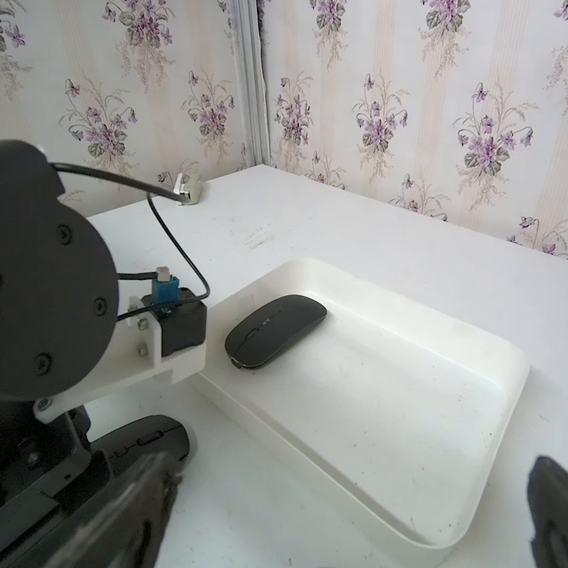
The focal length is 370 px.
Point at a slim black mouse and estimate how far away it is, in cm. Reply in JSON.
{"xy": [276, 329], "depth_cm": 36.5}
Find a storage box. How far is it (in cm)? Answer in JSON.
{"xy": [378, 412], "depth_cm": 31.1}
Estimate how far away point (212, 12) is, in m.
0.74
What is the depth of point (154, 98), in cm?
70.5
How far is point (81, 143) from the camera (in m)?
0.63
